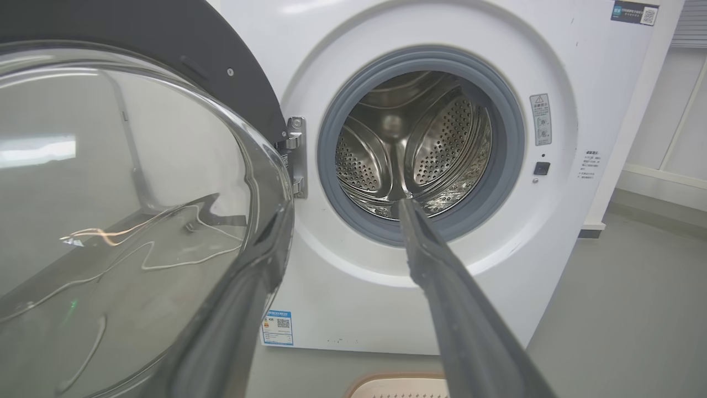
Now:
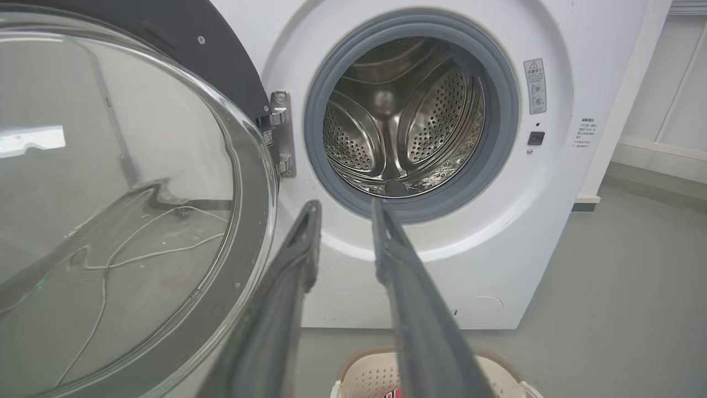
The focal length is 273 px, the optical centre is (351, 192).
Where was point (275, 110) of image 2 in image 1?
[291, 135]
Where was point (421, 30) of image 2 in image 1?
[433, 65]
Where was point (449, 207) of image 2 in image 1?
[456, 232]
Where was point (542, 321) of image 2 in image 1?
[548, 349]
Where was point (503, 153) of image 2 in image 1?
[509, 181]
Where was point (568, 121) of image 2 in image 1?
[572, 153]
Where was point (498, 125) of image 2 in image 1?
[505, 154]
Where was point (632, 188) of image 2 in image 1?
[637, 215]
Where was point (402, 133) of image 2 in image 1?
[409, 156]
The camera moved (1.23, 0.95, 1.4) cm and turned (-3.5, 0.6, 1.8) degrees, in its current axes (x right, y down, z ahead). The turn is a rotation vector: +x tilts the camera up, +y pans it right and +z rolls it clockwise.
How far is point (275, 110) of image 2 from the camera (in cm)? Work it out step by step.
Same point in image 1: (291, 135)
Lens distortion: small
Without the rotation = (291, 135) rotated by (3.5, -0.6, -1.8) degrees = (285, 119)
Disparity in x = 285 - 275 = 10 px
Pixels from centre = 285 - 351 = -66 px
Depth = (focal length * move right - pixels from centre * move ahead) / disparity = (273 * 1.23 - (-66) * 1.4) / 10 = (335.79 - (-92.4)) / 10 = 428.19 / 10 = 42.8 cm
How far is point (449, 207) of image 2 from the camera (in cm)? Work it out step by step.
Same point in image 1: (456, 232)
Lens distortion: small
Without the rotation = (456, 232) rotated by (3.5, -0.6, -1.8) degrees = (453, 212)
Disparity in y = 212 - 207 = 5 px, too small to triangulate
Depth by eye ≈ 50.3 cm
